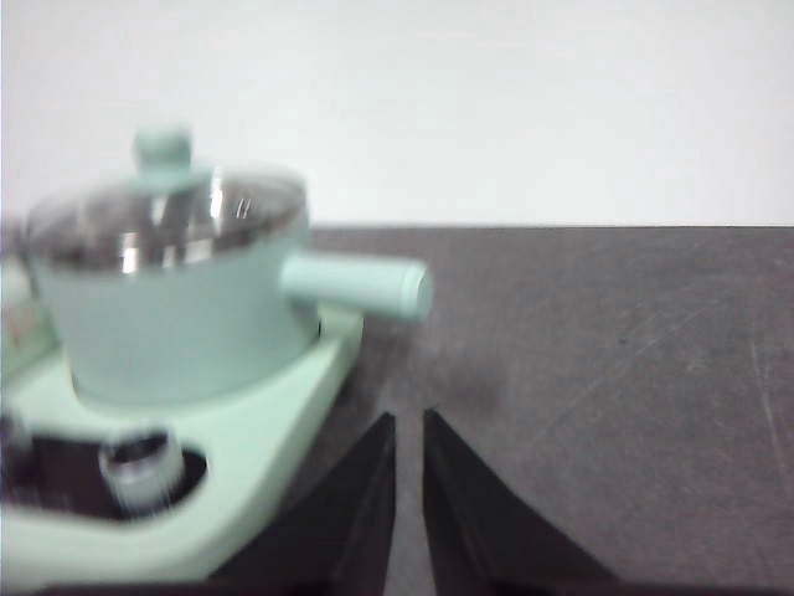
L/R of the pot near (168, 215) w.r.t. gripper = left
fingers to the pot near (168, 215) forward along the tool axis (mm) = 218
